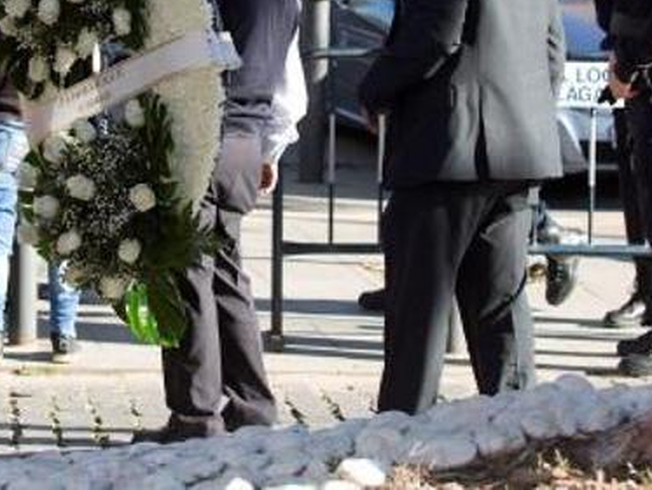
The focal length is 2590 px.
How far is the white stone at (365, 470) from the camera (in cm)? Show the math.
Edge pixels: (338, 465), (387, 478)
True span ≈ 10.8 cm
Apparent span = √((387 - 338)² + (478 - 465)²) = 51 px
Depth = focal length × true span / apparent span = 2590 × 10.8 / 51 = 548.5 cm
